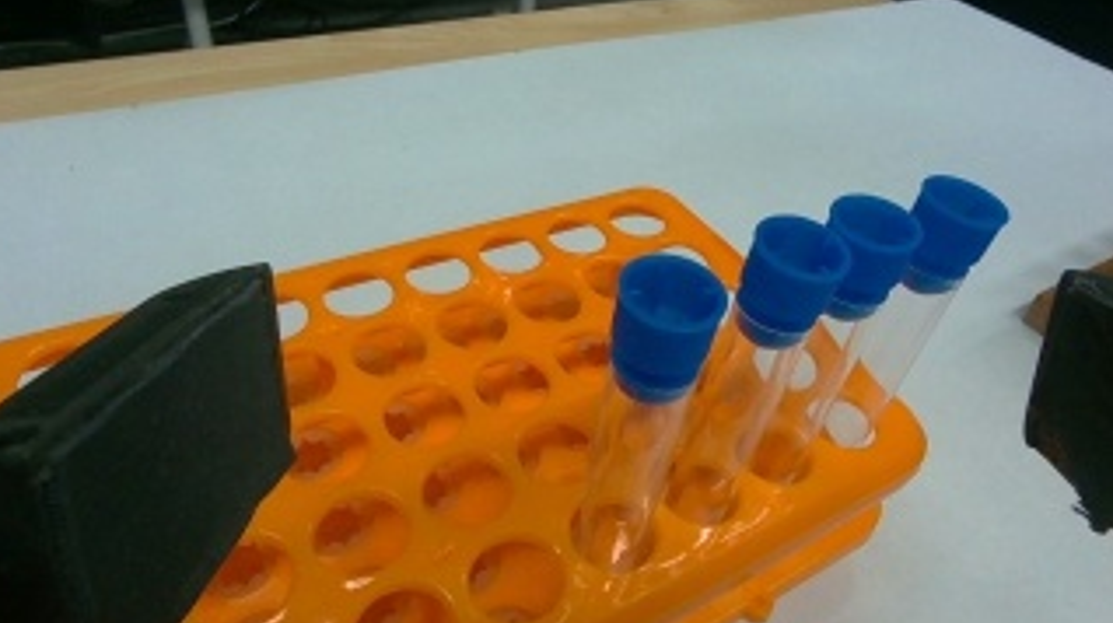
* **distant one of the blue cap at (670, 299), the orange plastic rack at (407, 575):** orange plastic rack
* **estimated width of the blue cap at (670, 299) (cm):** 1.4
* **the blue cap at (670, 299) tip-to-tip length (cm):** 2.2
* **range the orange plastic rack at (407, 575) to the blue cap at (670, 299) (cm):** 7.7
